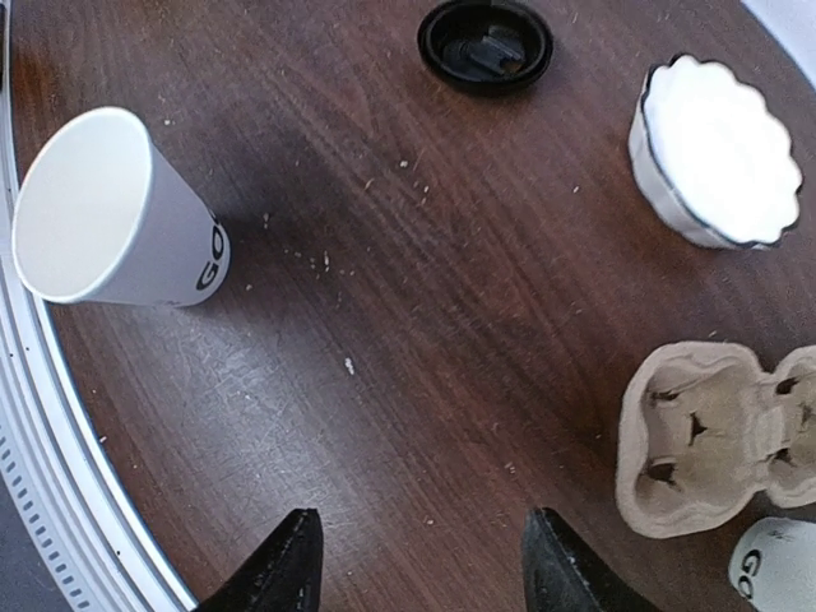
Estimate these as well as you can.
| required lateral move for the white paper cup at x=111, y=228 | Left. |
| the black lid at x=488, y=47 left-right relation to gripper | Right. |
| the white paper cup at x=111, y=228 vertical offset from gripper line, end-effector frame | Up: 6 cm. |
